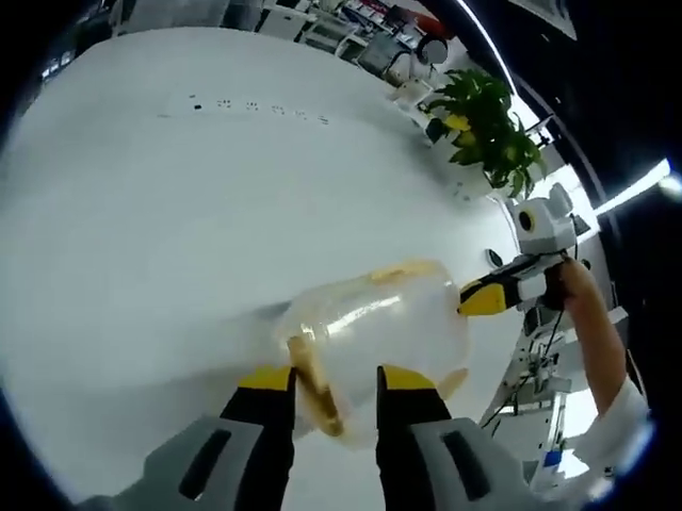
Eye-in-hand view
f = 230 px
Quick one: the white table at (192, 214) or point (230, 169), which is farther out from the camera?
point (230, 169)
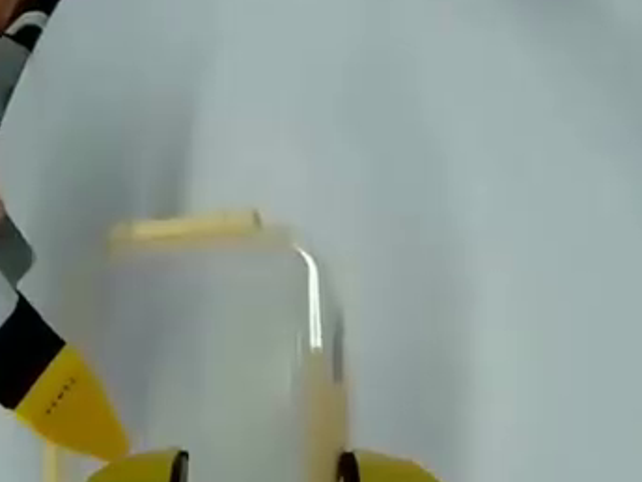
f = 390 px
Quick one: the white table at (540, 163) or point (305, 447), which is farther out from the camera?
white table at (540, 163)
